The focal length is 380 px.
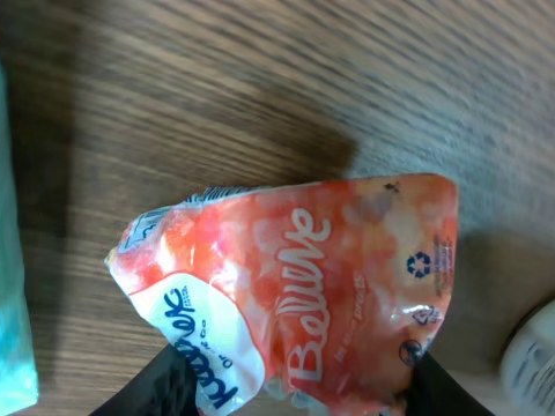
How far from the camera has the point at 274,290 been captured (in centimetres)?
7.2

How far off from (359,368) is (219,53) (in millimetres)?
73

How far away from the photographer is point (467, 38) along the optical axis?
0.097 meters

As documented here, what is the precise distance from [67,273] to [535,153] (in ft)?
0.475

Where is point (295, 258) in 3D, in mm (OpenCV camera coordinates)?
(4, 10, 72)

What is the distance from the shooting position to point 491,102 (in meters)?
0.106

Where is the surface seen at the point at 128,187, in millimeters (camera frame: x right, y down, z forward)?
(-36, -5, 94)

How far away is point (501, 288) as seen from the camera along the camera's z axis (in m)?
0.140

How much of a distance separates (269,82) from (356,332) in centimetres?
6.0

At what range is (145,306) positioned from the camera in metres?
0.075

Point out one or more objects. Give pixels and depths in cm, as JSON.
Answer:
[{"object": "orange-and-white packet", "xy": [297, 290], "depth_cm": 7.2}, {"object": "worktop", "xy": [505, 105], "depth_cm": 10.8}]

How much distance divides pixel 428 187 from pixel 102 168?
0.074 metres

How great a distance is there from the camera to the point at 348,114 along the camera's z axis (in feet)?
0.322

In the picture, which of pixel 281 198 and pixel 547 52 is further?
pixel 547 52

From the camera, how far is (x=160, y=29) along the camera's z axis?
81 millimetres

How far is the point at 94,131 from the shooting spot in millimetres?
87

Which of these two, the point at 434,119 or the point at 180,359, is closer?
the point at 180,359

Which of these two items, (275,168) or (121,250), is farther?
(275,168)
